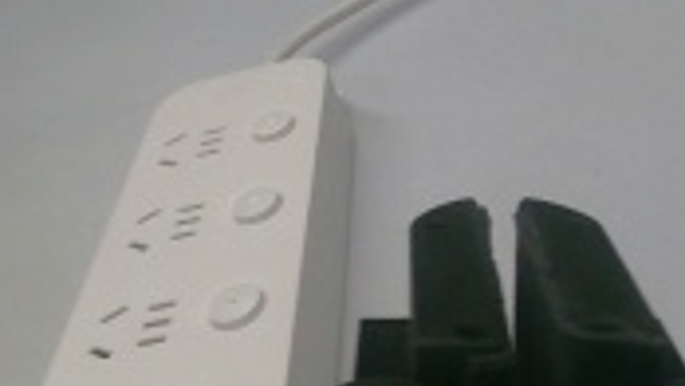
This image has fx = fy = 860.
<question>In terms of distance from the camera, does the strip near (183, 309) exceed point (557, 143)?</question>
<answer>no</answer>
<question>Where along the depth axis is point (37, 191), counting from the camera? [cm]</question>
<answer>37.0cm</answer>
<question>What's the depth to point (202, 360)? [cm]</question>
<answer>21.1cm</answer>
